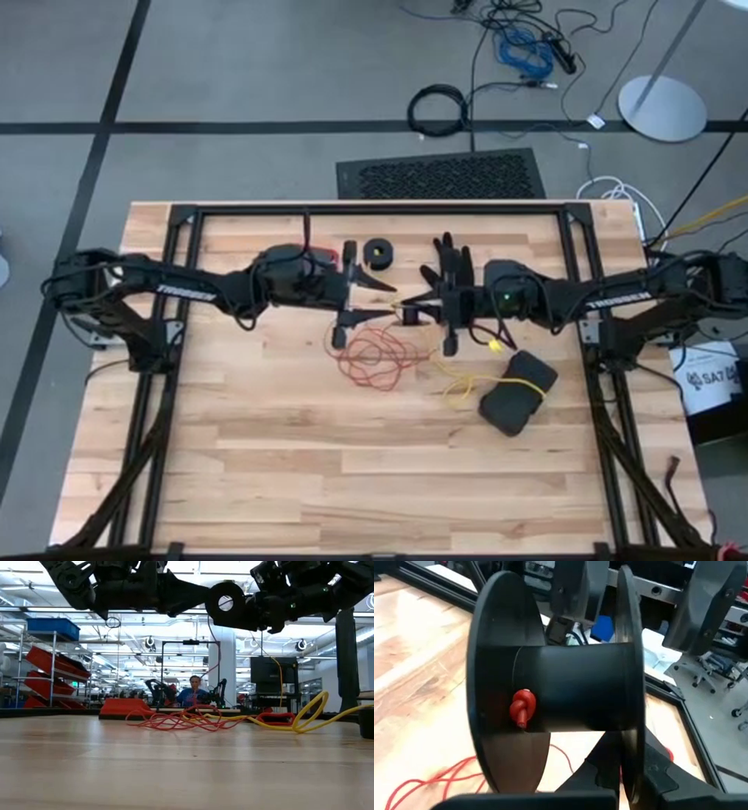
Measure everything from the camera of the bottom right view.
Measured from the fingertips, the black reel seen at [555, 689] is 4 centimeters away.
